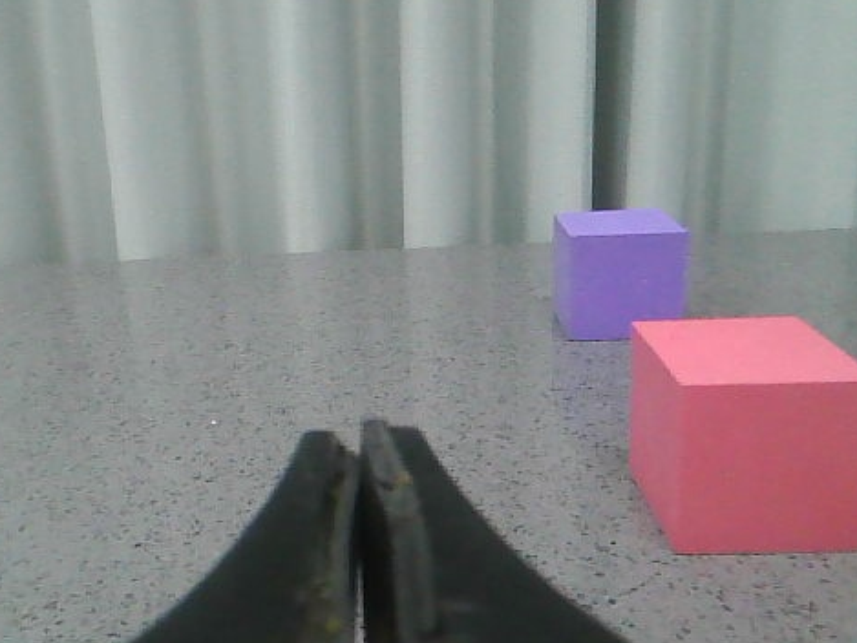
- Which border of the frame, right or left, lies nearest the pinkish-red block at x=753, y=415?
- Right.
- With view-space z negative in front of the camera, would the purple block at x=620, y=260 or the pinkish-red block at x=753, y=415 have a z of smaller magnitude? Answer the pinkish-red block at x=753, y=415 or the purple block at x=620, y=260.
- The pinkish-red block.
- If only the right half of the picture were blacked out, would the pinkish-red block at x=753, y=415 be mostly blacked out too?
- Yes.
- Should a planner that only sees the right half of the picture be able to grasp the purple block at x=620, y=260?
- Yes.
